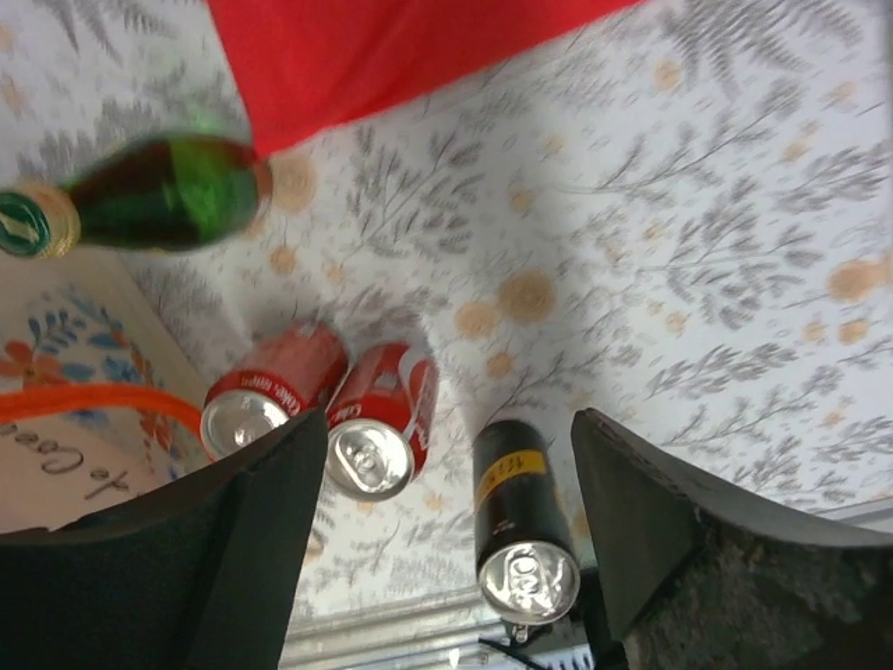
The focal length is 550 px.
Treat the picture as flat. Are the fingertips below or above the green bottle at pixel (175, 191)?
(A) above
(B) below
B
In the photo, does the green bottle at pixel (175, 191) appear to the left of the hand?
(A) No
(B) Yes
B
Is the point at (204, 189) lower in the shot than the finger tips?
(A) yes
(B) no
B
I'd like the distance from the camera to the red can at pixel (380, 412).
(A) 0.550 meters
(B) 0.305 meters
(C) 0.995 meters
B
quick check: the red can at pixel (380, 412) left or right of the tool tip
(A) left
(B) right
A
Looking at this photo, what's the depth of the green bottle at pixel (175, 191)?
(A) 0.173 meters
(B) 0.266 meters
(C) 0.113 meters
B
